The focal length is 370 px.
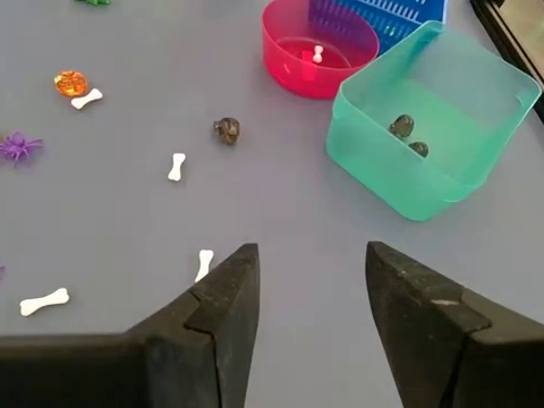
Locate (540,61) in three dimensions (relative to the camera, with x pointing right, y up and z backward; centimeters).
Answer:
(157.7, 83.7, -211.1)

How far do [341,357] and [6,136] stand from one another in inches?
11.42

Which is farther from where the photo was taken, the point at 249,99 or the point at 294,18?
the point at 294,18

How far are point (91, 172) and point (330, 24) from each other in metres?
0.29

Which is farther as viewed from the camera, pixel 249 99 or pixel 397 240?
pixel 249 99

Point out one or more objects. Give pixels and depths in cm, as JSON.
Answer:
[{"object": "teal bin", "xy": [431, 119], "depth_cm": 38.1}, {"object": "dark grey trinket", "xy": [227, 129], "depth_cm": 30.5}, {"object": "orange pumpkin", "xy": [70, 83], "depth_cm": 30.7}]

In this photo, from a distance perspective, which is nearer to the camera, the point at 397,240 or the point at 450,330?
the point at 450,330

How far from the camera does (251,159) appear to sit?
0.31 meters

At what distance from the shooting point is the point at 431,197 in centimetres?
27.2

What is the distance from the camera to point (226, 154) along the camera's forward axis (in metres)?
0.31

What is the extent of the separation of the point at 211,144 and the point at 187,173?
0.119 ft

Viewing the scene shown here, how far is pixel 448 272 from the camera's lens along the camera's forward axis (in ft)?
0.94

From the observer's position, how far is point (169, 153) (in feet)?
0.97

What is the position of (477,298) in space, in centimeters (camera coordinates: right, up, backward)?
(3.9, -1.8, -6.9)

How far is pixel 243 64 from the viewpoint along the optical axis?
372 millimetres

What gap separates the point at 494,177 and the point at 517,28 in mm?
2583

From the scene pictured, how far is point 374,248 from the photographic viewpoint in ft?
0.33

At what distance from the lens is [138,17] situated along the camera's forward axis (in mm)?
380
